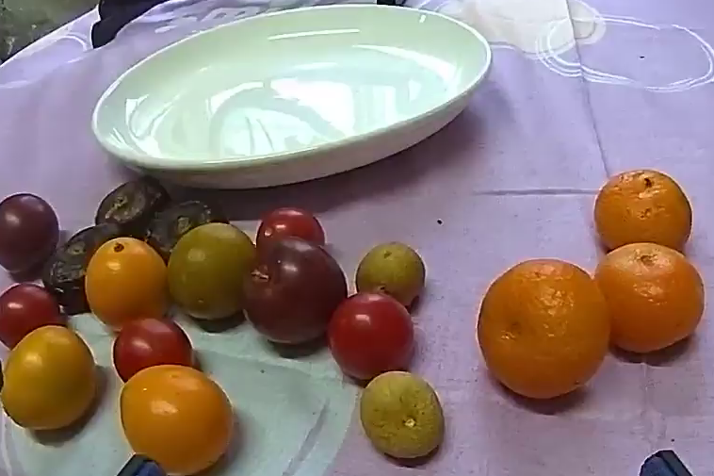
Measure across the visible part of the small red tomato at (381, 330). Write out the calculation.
Actual span ≈ 2.8 cm
Endpoints: (331, 348), (411, 320)
Span in pixels = √((411 − 331)² + (348 − 320)²) = 85 px
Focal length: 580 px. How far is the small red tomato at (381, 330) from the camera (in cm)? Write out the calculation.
Distance = focal length × actual span ÷ span in pixels = 580 × 2.8 ÷ 85 = 19.1 cm
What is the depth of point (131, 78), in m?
0.36
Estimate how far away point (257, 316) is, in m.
0.20
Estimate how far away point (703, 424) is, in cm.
17.5
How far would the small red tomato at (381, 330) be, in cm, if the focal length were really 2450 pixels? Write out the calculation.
Distance = focal length × actual span ÷ span in pixels = 2450 × 2.8 ÷ 85 = 80.7 cm
